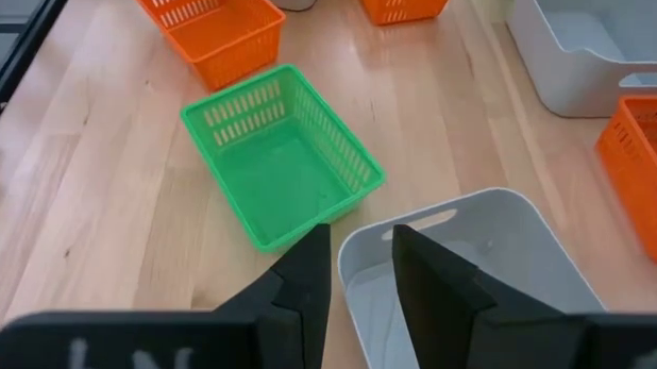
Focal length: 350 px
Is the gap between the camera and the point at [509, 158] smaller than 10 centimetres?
Nope
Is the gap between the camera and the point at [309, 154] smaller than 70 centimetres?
Yep
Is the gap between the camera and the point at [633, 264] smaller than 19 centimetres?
Nope
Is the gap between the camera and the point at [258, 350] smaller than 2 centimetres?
Nope
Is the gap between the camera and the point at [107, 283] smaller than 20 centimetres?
Nope
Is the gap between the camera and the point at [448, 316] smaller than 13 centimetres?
Yep
